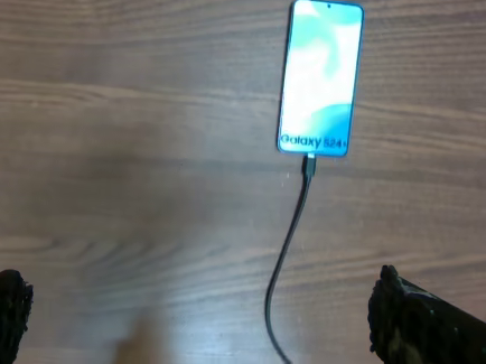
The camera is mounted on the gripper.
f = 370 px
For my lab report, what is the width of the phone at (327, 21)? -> 7.4 centimetres
